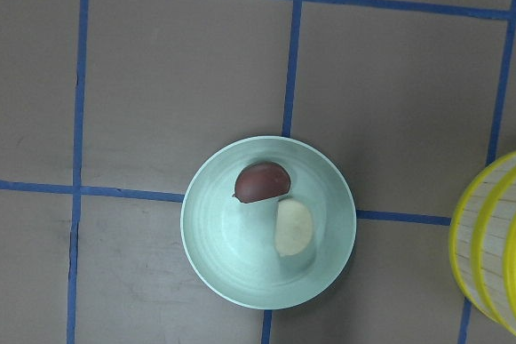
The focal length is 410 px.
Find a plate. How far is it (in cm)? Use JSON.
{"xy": [227, 233], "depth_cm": 49.3}
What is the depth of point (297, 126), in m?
0.481
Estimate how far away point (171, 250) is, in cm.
49.9
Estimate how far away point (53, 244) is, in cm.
50.0
